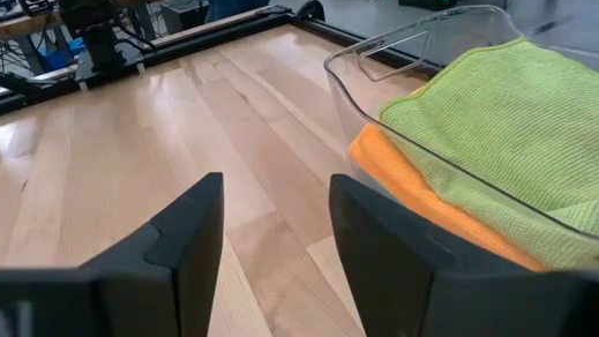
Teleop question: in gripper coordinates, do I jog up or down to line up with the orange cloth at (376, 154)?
down
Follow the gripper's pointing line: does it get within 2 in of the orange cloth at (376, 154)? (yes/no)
No
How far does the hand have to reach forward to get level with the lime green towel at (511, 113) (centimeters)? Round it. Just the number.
13
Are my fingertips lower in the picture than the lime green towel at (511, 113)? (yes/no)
Yes
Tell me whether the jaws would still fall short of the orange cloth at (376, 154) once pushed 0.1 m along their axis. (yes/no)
Yes
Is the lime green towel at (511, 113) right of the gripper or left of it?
right
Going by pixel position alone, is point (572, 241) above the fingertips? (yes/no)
No
